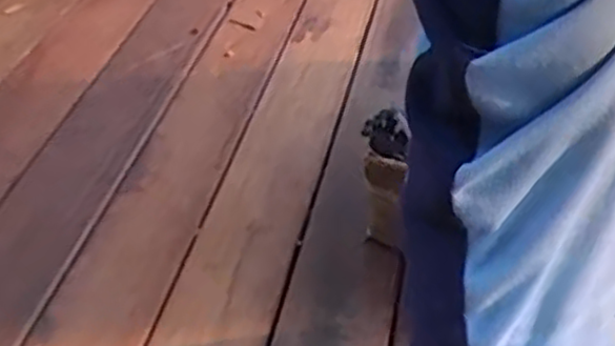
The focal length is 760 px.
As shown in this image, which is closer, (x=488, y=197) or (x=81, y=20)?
(x=488, y=197)

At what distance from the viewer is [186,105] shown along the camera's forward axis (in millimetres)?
844

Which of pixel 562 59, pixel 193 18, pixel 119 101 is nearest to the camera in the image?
pixel 562 59

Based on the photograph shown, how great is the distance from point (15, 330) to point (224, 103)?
1.019 feet

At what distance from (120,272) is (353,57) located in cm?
36.9

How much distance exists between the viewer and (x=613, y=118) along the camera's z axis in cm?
21.5

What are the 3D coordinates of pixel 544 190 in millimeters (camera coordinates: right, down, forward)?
(72, 6, 226)

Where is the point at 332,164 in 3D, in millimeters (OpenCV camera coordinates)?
(27, -9, 757)

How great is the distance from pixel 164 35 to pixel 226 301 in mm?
395

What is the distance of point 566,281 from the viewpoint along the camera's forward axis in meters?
0.242

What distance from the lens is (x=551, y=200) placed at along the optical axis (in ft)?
0.738

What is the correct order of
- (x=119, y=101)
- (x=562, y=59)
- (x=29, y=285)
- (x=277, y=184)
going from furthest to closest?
(x=119, y=101) > (x=277, y=184) > (x=29, y=285) > (x=562, y=59)

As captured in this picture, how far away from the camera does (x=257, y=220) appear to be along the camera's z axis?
0.703 metres

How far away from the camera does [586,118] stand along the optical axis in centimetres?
21.3

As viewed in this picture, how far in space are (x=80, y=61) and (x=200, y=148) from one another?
0.698 ft

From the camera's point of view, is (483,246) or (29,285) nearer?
(483,246)

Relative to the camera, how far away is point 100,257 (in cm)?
69.2

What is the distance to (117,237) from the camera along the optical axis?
706 mm

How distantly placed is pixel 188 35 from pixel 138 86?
10.4cm

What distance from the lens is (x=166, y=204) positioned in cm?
73.2

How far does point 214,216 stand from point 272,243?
0.061 metres

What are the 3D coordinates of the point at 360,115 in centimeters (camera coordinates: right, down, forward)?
(5.7, -6.2, 81.5)

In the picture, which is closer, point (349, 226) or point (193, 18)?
point (349, 226)
